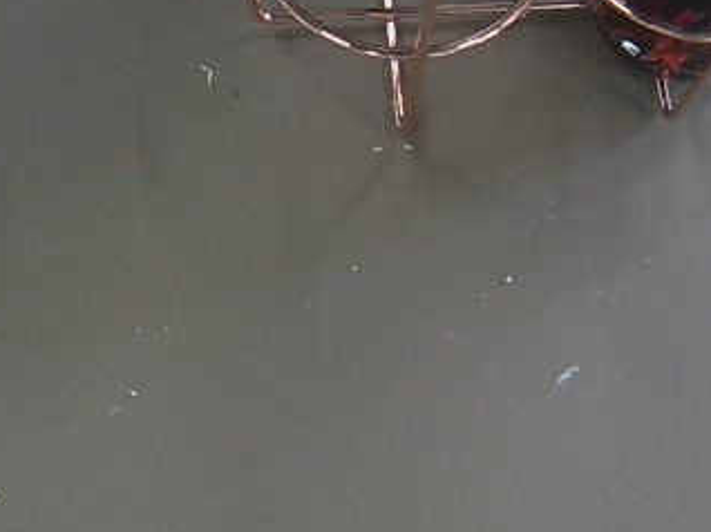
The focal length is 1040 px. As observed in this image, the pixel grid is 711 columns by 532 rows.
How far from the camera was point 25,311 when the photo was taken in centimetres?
32.5

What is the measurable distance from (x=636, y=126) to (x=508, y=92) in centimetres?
4.4

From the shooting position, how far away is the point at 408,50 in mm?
334

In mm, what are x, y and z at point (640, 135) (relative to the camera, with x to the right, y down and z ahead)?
(95, -44, 345)

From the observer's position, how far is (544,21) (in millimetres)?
355

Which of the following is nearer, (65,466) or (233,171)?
(65,466)

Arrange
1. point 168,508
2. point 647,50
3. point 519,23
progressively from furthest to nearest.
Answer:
1. point 519,23
2. point 647,50
3. point 168,508

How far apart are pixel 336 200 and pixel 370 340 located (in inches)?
1.86

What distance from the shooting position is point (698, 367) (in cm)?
32.4

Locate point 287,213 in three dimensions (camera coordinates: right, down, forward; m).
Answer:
(-0.022, -0.017, 0.335)

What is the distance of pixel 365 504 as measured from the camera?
0.311m

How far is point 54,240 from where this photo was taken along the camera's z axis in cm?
33.1

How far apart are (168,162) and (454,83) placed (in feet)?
0.320

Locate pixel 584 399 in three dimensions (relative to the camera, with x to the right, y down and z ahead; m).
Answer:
(0.072, 0.042, 0.321)

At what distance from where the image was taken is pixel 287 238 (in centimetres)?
33.2

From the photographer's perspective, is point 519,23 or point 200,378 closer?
point 200,378

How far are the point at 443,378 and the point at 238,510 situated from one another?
7.4 cm

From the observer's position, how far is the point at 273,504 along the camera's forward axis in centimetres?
31.1

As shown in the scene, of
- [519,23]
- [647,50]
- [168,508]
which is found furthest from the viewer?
[519,23]

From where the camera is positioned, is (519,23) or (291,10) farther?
(519,23)

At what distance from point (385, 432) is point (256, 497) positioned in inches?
1.71

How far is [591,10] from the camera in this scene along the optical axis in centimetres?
34.9
